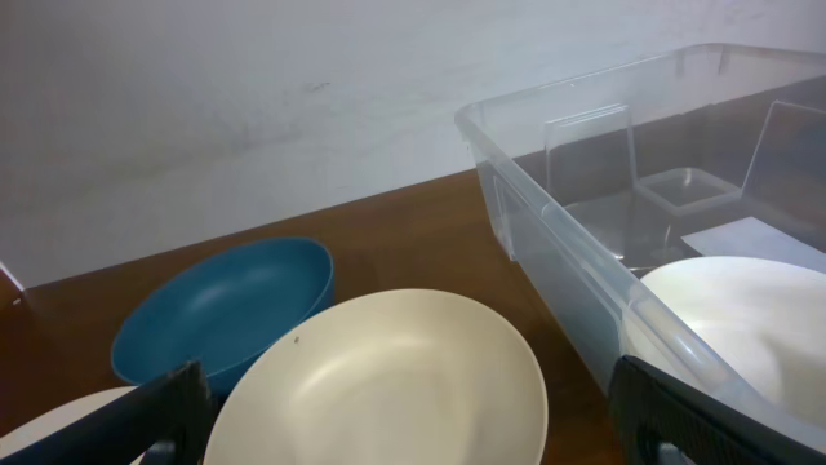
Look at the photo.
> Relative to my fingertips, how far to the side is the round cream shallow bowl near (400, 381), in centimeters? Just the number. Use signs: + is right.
-1.0
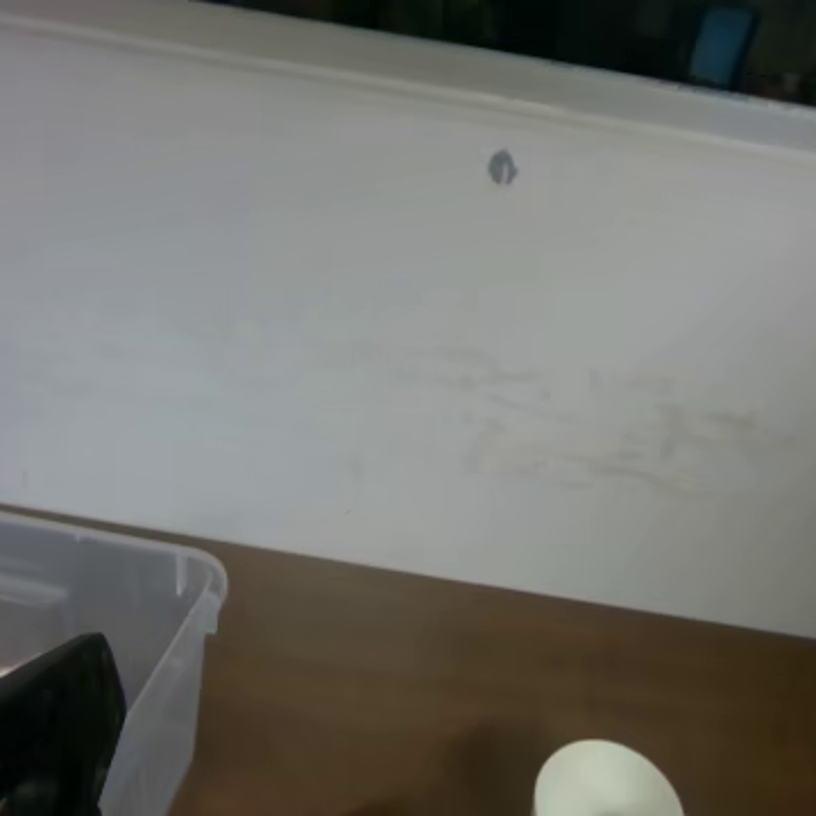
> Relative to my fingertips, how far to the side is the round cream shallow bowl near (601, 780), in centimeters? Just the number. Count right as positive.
+6.9
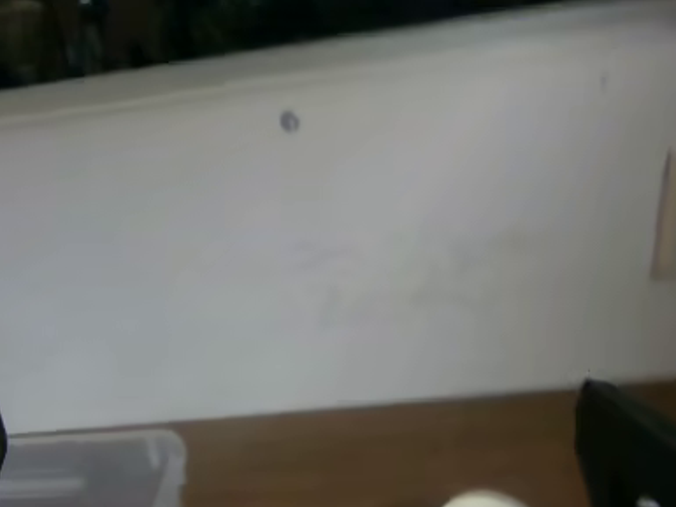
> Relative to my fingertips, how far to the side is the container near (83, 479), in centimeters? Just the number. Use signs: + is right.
-15.9
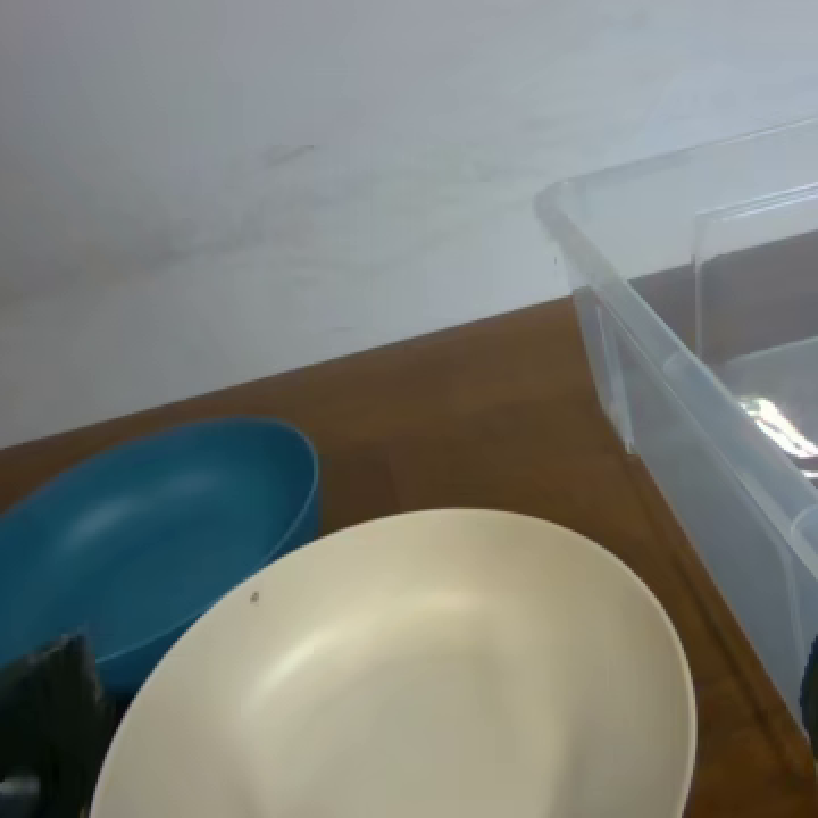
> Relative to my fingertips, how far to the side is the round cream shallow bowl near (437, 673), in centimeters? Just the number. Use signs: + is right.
-1.0
